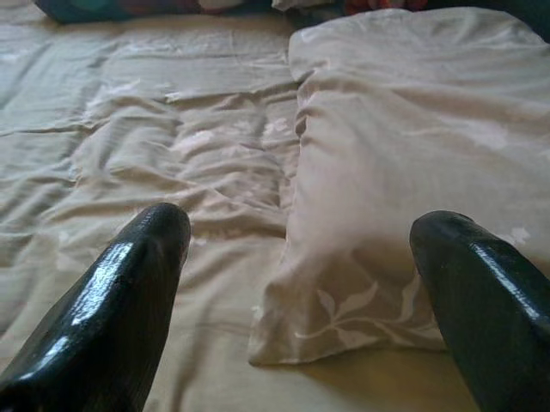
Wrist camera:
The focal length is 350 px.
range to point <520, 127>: 12.4 in.
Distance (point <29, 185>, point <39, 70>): 15.0 in.
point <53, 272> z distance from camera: 13.4 in.
